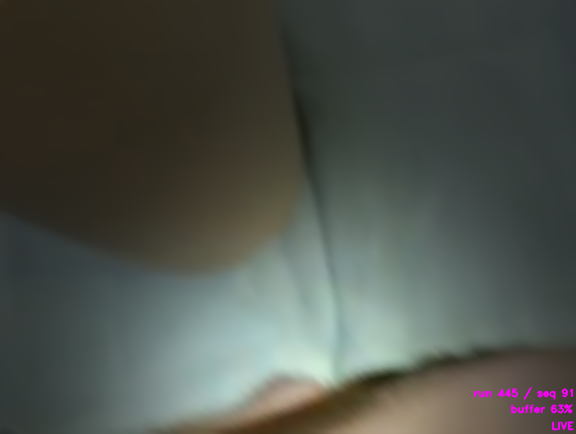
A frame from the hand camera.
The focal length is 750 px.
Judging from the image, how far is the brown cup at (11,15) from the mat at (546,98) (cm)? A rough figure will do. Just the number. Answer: 17
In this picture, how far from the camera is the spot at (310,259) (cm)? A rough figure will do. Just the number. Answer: 21
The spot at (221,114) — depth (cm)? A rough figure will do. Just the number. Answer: 12
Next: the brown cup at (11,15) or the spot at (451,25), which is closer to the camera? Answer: brown cup at (11,15)
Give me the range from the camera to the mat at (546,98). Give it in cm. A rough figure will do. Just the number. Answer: 21
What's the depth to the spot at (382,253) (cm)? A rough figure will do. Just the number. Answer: 21
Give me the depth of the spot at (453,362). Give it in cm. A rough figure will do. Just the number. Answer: 21
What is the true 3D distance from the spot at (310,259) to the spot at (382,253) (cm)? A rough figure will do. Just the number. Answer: 2
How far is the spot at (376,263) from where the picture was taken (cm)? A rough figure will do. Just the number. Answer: 20
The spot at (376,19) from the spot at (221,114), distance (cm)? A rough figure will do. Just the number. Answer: 12
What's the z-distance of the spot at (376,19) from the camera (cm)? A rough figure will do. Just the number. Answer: 23
